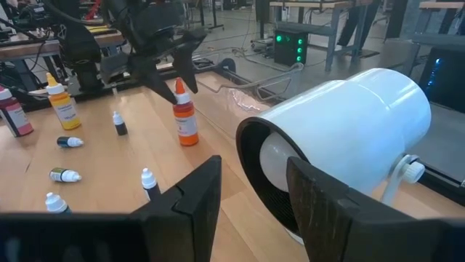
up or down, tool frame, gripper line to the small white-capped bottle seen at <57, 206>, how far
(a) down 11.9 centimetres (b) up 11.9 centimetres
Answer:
(a)
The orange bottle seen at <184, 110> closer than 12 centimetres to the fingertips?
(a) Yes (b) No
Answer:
(b)
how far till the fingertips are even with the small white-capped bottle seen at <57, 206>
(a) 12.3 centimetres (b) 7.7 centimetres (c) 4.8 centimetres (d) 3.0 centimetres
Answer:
(a)
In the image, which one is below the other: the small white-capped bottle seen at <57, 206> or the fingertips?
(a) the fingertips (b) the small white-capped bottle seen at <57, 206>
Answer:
(b)
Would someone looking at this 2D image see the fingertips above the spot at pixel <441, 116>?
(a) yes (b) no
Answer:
(b)
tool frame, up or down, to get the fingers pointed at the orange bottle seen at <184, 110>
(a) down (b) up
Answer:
(a)
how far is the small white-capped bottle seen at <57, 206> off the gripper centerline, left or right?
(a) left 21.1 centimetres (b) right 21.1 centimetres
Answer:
(a)
